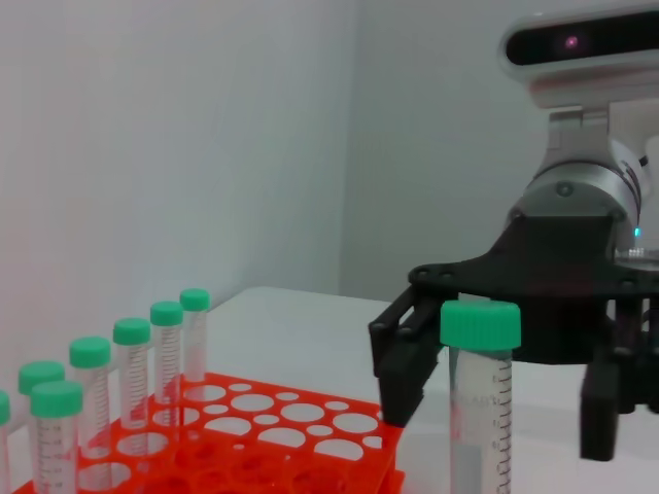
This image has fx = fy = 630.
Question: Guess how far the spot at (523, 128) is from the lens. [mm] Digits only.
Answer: 1111

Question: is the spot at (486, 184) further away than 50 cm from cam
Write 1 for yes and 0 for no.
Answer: 1

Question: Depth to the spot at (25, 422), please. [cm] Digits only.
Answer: 48.0

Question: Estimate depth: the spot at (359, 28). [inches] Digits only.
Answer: 45.5

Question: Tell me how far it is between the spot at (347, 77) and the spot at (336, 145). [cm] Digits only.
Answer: 12.6

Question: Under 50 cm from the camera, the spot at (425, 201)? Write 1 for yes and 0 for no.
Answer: 0

